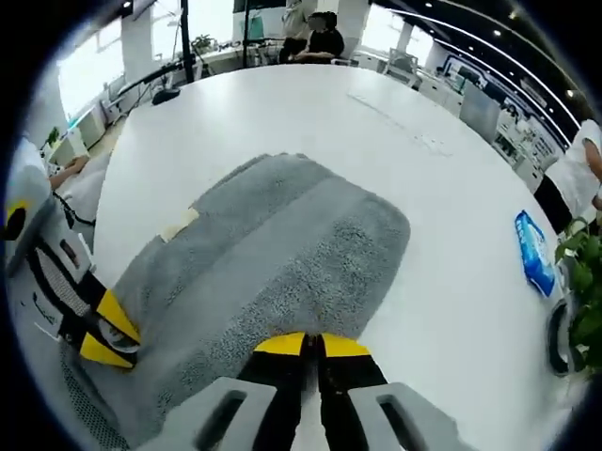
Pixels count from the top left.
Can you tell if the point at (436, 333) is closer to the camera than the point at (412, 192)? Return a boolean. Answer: True
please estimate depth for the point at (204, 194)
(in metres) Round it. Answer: About 0.17 m.
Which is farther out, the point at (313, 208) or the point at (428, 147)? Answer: The point at (428, 147).
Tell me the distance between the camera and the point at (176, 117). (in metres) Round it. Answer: About 0.28 m.
